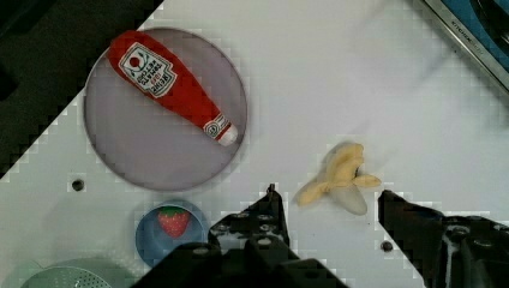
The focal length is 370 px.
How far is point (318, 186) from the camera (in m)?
0.592
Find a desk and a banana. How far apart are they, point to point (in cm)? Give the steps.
Desk: at (336, 77), depth ~ 59.7 cm
Banana: at (339, 180), depth ~ 58.2 cm
Offset across the image ~ 16.5 cm
Depth offset = 59.7 - 58.2 = 1.5 cm
Straight-line distance = sqrt(offset across the image**2 + depth offset**2) = sqrt(16.5**2 + 1.5**2) = 16.6 cm
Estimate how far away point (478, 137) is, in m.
0.600
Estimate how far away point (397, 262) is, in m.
0.599
